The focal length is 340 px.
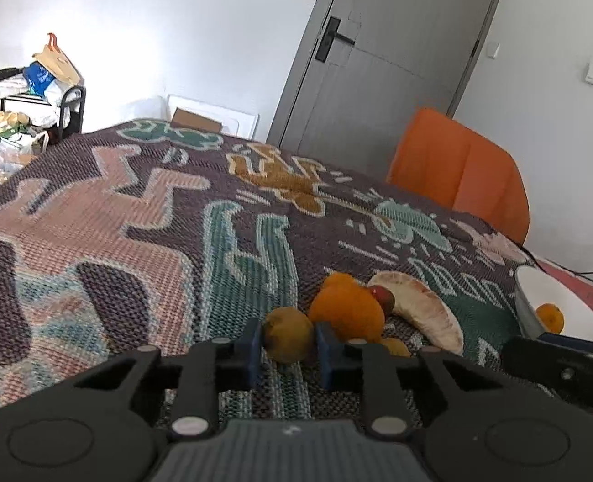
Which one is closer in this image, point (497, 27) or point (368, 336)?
point (368, 336)

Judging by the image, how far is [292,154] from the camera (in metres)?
0.474

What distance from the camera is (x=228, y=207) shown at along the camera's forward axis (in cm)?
27.9

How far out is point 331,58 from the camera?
145.8cm

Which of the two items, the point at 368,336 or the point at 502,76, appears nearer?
the point at 368,336

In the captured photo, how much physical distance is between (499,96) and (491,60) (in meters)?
0.251

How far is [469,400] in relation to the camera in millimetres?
63

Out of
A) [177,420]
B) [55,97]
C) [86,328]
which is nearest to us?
[177,420]

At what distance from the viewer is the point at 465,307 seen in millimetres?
278

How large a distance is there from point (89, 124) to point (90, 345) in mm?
1814

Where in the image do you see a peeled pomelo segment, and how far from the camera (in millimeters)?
(420, 310), 234 millimeters

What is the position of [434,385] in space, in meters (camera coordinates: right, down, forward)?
(0.036, 0.037, 0.077)

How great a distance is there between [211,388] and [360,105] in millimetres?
1713

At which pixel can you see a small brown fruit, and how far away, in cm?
(288, 336), 13.4 cm

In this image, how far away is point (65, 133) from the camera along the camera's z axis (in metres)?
1.343

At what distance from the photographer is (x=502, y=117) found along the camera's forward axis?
1.245 m

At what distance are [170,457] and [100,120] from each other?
1.878 m

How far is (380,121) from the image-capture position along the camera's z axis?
164.2 centimetres

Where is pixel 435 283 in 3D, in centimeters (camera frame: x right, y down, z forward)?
(12.8, 3.8, 29.3)

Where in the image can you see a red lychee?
[383,296]
